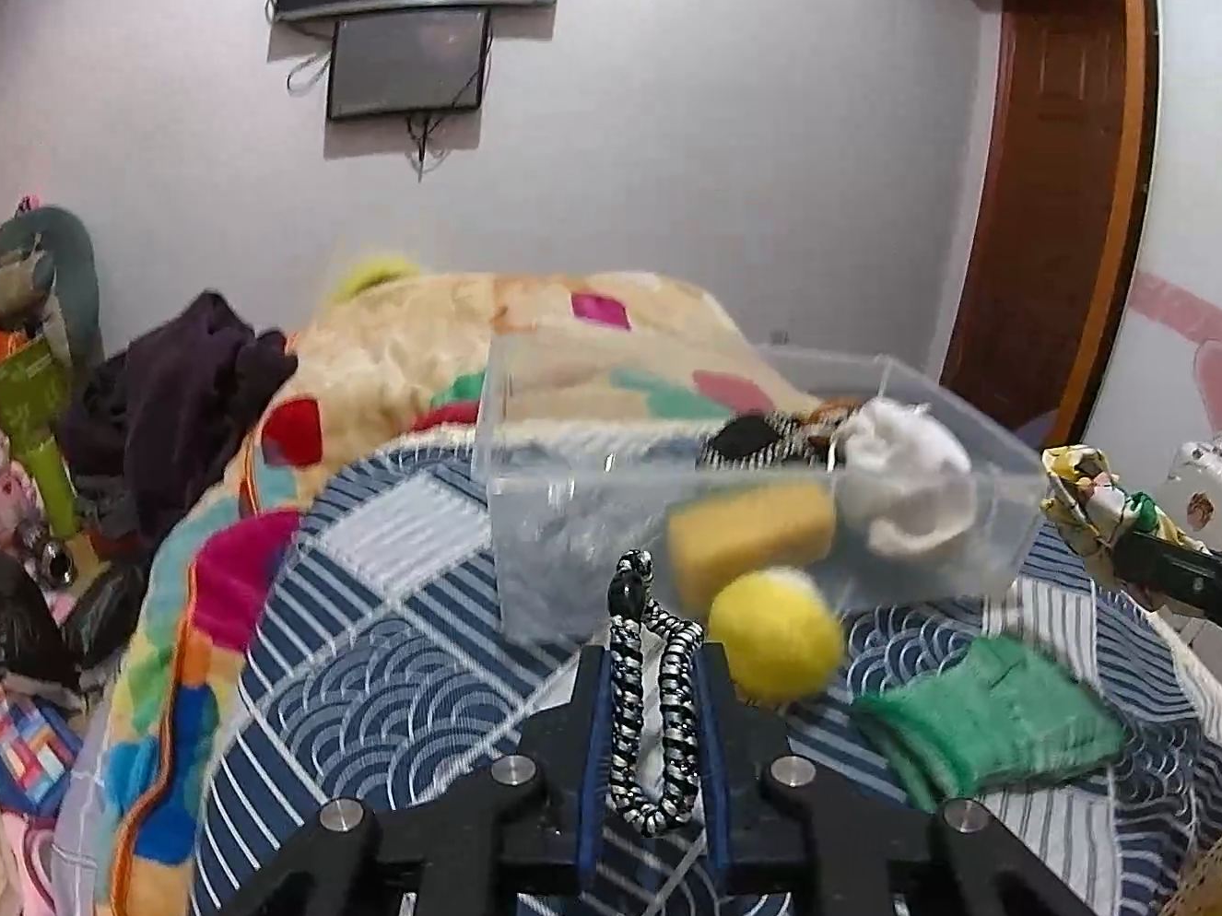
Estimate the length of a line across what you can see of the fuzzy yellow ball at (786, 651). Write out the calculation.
Actual span ≈ 4.6 cm
Endpoints: (745, 575), (811, 697)
Apparent span = √((811 - 745)² + (697 - 575)²) = 139 px
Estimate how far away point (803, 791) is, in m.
0.071
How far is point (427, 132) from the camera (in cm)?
109.6
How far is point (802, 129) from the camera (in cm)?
144.1
